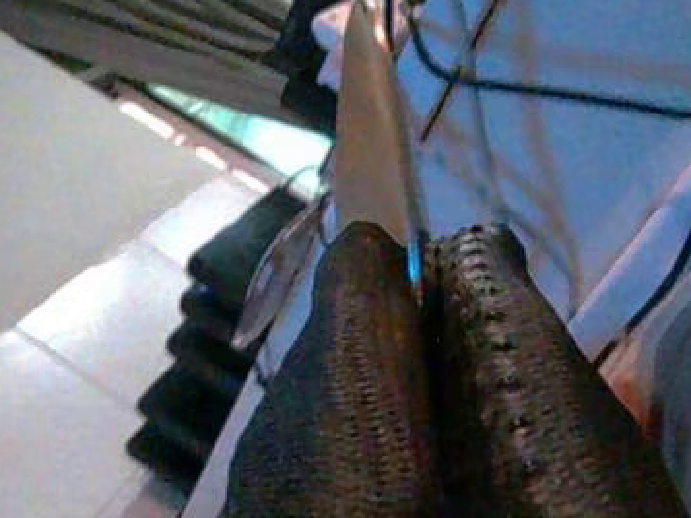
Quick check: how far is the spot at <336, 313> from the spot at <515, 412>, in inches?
Around 0.8 in.
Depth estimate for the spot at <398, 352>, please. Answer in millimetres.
Around 72 mm.
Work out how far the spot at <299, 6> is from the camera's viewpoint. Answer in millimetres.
Around 601 mm.
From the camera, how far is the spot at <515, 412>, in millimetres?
Around 66 mm.
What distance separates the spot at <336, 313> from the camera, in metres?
Around 0.076 m.
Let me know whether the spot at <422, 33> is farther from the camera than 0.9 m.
No.
